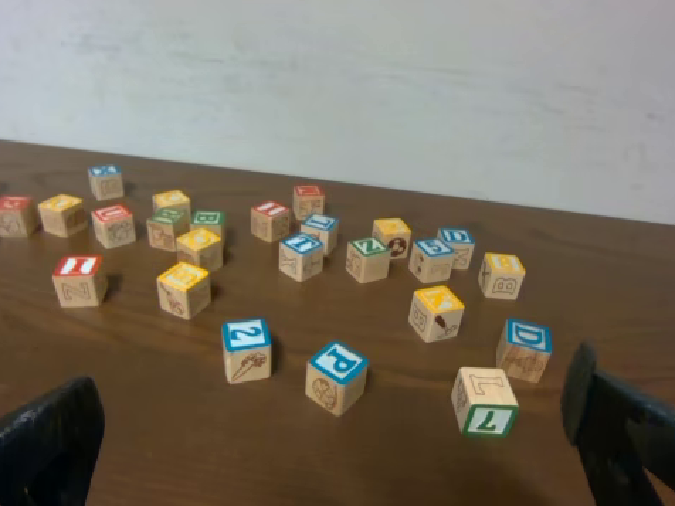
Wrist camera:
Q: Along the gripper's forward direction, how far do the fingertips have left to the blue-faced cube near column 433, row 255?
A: about 310 millimeters
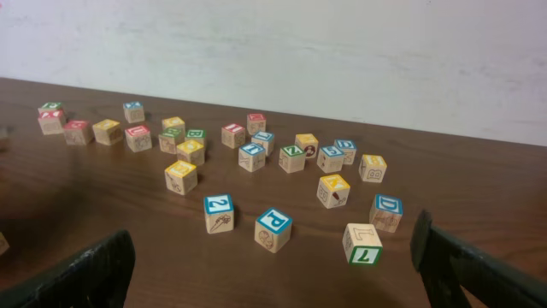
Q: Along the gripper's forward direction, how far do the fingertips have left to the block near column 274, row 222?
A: about 164 millimeters
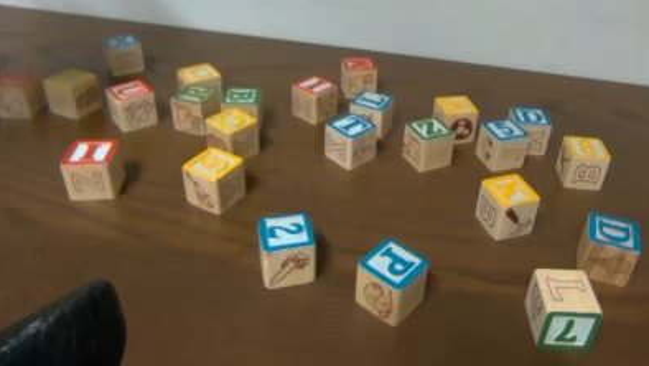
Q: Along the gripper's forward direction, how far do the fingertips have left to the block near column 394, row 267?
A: about 164 millimeters
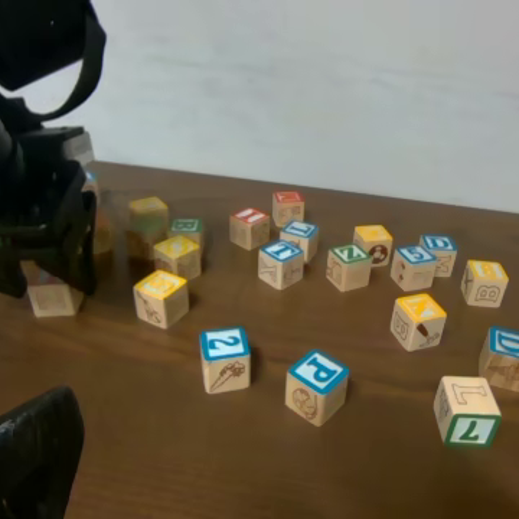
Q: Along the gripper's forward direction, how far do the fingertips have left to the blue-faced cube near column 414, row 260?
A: about 314 millimeters
